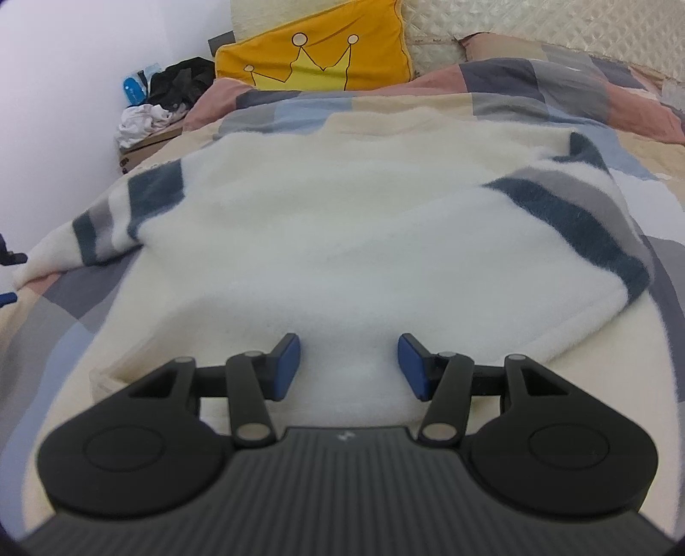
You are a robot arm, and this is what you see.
Any idea how far the spot at pixel (365, 214) is from the yellow crown pillow seen at (317, 56)? Measure in m. Just the number.

0.739

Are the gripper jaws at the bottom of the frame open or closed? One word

Open

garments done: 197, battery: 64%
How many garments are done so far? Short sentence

197 garments are done so far.

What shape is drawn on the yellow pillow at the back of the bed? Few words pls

A crown

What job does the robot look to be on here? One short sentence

It seems to be handling a long-sleeved garment on a bed, probably to fold it.

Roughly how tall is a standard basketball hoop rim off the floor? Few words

About 3.05 m (10 ft)

Report the depth difference of the yellow crown pillow seen at (317, 56) with respect to the spot at pixel (402, 346). Measure in m. Just the number.

0.627

